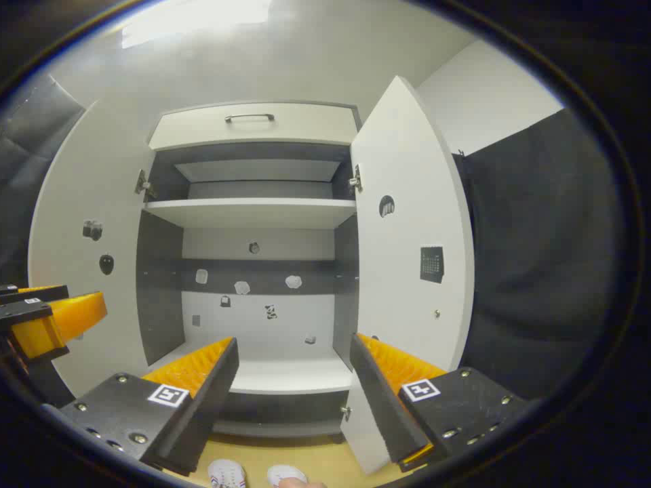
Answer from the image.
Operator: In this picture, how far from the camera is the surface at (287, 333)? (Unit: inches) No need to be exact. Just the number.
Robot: 24
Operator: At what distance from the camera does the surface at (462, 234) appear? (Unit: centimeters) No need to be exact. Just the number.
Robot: 18
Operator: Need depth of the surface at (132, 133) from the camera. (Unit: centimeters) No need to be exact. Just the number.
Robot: 25
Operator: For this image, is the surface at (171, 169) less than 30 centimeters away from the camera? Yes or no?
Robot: No
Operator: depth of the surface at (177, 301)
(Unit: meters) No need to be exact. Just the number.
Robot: 0.54
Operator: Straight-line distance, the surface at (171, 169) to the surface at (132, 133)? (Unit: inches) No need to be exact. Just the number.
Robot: 9
